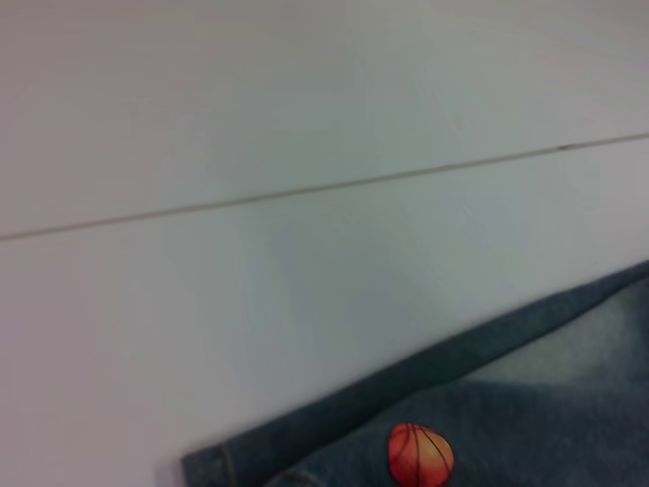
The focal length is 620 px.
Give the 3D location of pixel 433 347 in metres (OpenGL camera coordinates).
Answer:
(0.056, -0.049, -0.302)

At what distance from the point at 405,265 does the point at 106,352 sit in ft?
0.527

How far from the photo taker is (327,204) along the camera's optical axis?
0.357 m

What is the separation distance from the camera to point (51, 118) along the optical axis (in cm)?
35.2

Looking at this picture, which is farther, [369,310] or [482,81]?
[482,81]

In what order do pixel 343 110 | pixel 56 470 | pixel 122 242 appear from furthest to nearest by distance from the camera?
pixel 343 110, pixel 122 242, pixel 56 470

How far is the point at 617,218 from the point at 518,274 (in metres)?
0.110

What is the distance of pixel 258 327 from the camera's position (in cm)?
29.0

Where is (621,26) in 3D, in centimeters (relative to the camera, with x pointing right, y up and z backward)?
(30.6, 22.2, -63.0)

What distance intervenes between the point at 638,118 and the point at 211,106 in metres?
0.355

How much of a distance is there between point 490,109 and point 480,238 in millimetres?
144

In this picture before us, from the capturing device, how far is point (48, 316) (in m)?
0.269

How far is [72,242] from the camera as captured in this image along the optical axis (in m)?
0.297

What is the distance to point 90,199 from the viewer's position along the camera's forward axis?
31.9 centimetres

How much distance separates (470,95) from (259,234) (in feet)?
0.763

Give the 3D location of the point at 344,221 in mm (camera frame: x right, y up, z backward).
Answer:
(15, 14, -351)

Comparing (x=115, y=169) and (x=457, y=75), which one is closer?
(x=115, y=169)

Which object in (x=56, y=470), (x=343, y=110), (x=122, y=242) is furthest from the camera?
(x=343, y=110)

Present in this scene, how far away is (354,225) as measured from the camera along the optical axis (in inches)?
13.81

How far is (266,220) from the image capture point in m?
0.337

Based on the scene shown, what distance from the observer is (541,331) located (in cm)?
32.0

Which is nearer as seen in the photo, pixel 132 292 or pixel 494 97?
pixel 132 292

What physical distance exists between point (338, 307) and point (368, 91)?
19.8 centimetres
